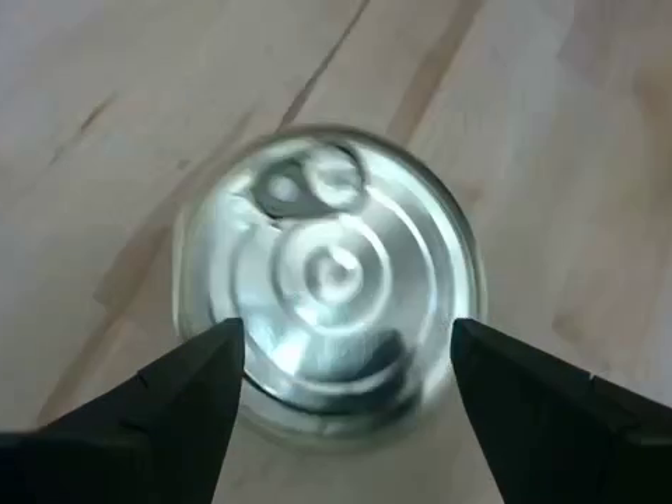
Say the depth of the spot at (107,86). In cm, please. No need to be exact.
15
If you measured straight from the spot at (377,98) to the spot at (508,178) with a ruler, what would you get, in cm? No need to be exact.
7
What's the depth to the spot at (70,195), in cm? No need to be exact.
14
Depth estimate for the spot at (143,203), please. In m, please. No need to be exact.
0.14
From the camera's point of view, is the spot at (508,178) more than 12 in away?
no
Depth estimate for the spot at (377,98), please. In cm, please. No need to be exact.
18
